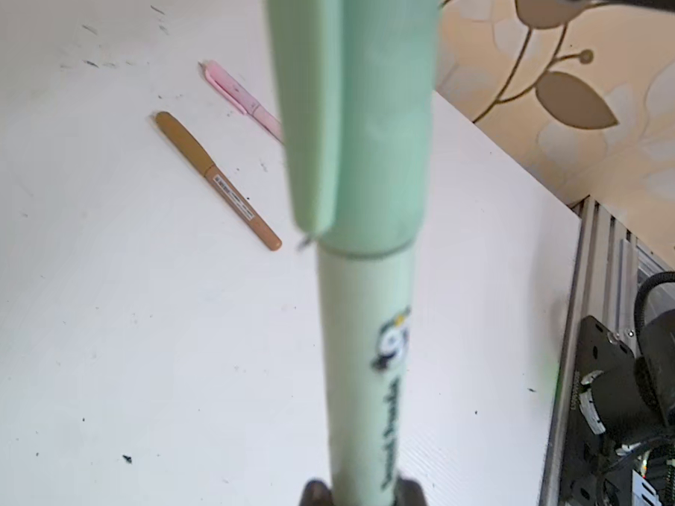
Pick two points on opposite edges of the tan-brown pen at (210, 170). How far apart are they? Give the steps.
Real size: about 14.1 cm
Edges: (157, 112), (280, 246)
Apparent size = sqrt((280 - 157)^2 + (246 - 112)^2) = 182 px
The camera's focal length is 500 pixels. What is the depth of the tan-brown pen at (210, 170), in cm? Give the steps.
Depth = focal length * real size / apparent size = 500 * 14.1 / 182 = 38.7 cm
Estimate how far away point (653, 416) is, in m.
0.413
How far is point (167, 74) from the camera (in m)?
0.434
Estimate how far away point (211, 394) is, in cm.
31.8
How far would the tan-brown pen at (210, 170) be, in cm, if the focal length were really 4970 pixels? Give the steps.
Depth = focal length * real size / apparent size = 4970 * 14.1 / 182 = 385.0 cm
